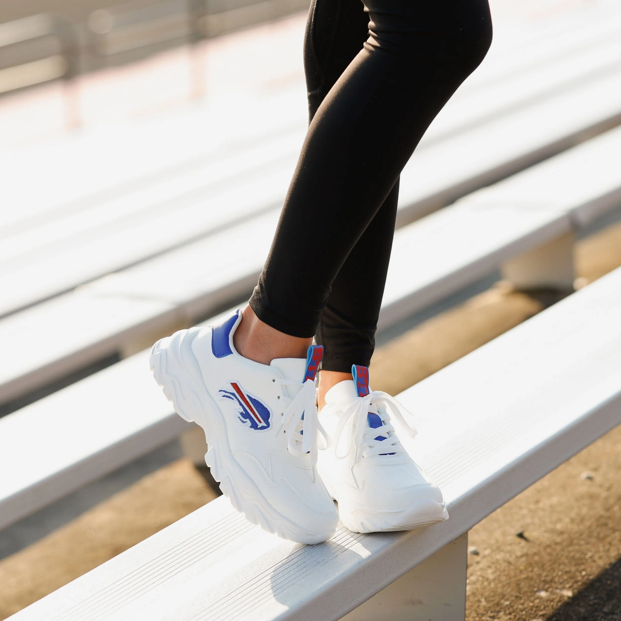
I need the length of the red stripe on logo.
I make the red stripe on logo about 5 centimeters.

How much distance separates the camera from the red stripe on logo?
About 130 centimeters from the camera.

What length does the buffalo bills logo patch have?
My estimate is 6 centimeters.

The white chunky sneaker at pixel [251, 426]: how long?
26 centimeters end to end.

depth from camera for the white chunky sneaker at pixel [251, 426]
130 centimeters or so.

